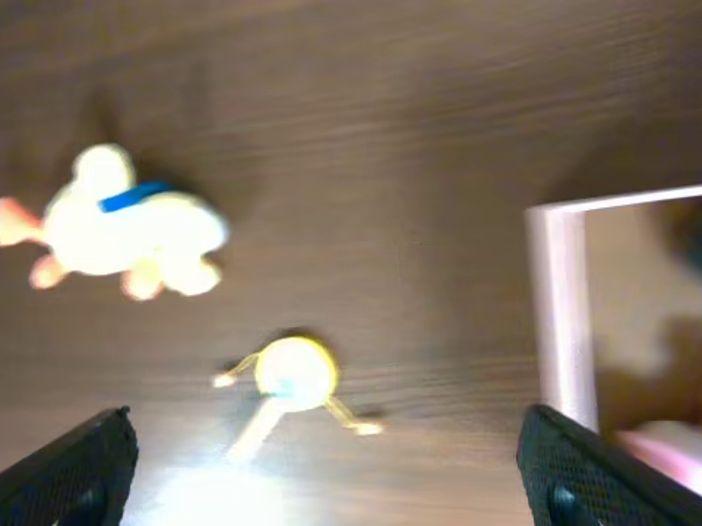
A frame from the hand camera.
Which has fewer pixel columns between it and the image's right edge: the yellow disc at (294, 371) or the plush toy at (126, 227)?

the yellow disc

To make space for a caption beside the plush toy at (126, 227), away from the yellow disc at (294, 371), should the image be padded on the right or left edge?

left

